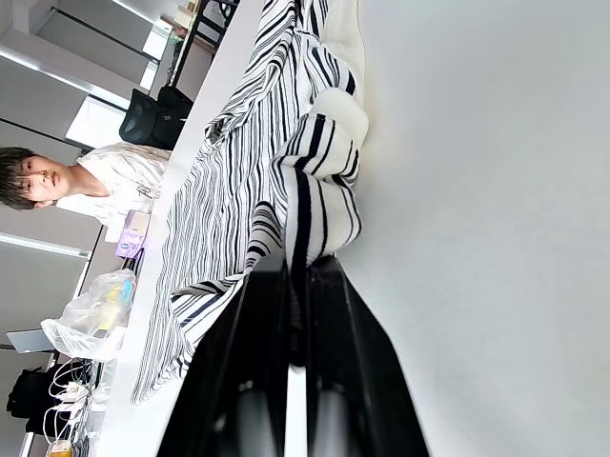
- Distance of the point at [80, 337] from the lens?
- approximately 58.6 centimetres
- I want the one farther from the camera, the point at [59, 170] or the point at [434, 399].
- the point at [59, 170]
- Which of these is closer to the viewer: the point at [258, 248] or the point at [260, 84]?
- the point at [258, 248]
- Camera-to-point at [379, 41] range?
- approximately 16.5 centimetres
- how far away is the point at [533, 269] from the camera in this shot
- approximately 8.0 centimetres
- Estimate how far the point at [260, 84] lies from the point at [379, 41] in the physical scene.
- approximately 13.0 centimetres
